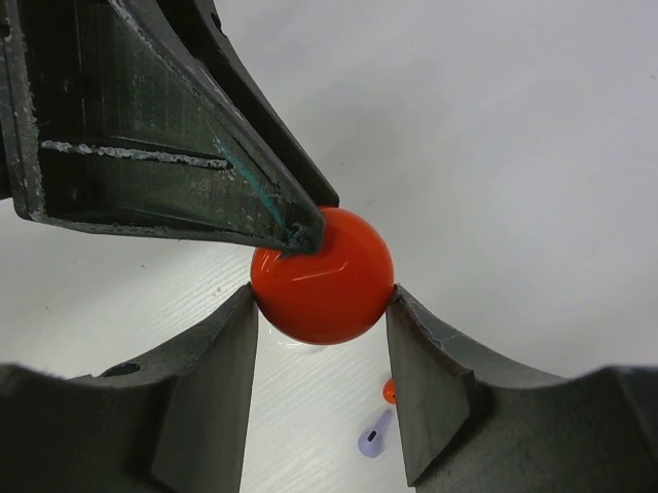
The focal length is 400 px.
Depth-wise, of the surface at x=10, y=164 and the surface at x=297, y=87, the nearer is the surface at x=10, y=164.
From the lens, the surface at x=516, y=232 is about 28.5cm away.
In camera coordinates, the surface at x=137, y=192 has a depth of 11.8cm.
